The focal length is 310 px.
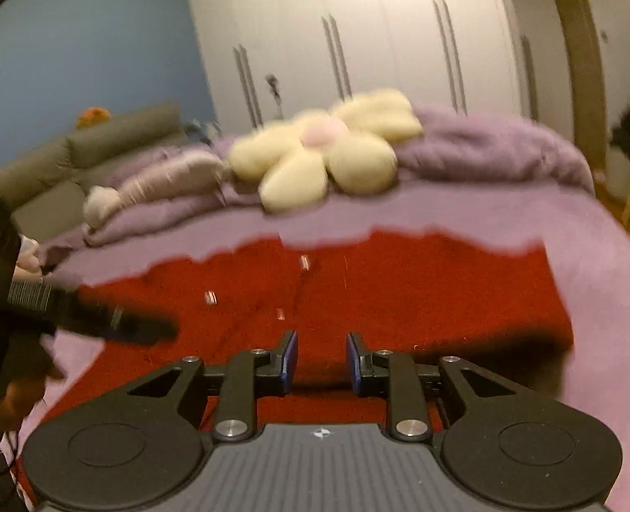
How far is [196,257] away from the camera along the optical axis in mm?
614

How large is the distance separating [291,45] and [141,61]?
1199 millimetres

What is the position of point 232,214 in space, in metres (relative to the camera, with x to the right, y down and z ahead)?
(-0.227, -0.116, 0.819)

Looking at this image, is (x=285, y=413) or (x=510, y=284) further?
(x=510, y=284)

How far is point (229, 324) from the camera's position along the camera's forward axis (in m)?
0.358

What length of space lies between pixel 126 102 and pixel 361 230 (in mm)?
2183

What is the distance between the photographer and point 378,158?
636 millimetres

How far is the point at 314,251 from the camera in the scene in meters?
0.481

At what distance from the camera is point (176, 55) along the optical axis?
2018 millimetres

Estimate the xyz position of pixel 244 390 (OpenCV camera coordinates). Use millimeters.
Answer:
(-18, 34, 71)

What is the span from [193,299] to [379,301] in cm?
27.0

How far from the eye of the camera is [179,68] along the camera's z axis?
6.830 ft

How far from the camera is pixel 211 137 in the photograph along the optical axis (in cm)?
234.0

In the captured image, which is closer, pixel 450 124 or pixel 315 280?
pixel 315 280

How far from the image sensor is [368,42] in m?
1.748

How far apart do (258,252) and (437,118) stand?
0.609 metres

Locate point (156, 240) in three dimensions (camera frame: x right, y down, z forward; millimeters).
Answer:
(-464, -50, 811)

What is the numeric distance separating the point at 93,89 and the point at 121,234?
1.516 m

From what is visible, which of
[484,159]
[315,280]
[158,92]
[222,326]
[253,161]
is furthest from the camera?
[158,92]

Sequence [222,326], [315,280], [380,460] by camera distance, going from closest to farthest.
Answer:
[380,460], [222,326], [315,280]

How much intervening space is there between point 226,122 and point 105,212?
1961 millimetres

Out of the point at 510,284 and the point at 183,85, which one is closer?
the point at 510,284

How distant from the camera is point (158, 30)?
1.806 metres
